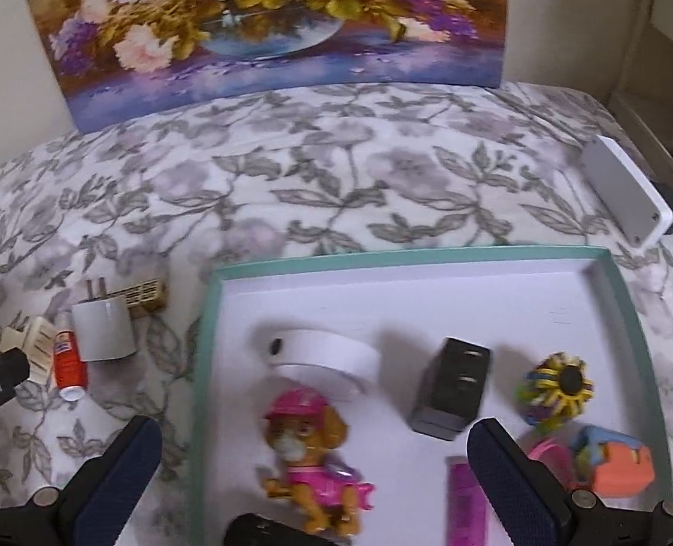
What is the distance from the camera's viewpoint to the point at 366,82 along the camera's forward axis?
1.351ft

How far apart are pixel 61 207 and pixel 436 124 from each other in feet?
1.414

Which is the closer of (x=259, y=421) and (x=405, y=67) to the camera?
(x=259, y=421)

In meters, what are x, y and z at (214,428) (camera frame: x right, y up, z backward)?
(-0.073, -0.094, -0.200)

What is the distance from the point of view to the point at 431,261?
23.9 centimetres

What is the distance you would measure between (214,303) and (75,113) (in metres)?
0.435

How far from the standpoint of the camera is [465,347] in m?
0.170

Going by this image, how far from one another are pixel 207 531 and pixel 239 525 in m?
0.027

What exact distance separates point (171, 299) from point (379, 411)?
171mm

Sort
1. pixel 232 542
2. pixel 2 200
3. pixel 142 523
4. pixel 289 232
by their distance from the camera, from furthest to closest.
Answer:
pixel 2 200
pixel 289 232
pixel 142 523
pixel 232 542

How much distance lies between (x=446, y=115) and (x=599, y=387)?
308mm

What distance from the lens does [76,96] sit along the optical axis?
15.10 inches

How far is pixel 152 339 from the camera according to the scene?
0.241 m

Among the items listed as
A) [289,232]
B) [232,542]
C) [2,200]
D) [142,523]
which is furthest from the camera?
[2,200]

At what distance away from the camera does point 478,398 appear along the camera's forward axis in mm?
158

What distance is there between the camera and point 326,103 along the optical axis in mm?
389

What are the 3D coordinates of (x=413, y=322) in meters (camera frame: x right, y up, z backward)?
(0.050, -0.031, -0.236)

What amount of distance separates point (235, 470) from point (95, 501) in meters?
0.146

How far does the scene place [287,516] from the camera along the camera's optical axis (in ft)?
0.565

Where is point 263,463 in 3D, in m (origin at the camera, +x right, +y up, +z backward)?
(-0.042, -0.110, -0.190)

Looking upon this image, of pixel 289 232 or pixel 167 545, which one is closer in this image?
pixel 167 545

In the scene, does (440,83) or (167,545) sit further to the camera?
(440,83)

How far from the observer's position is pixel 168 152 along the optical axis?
36.3 centimetres
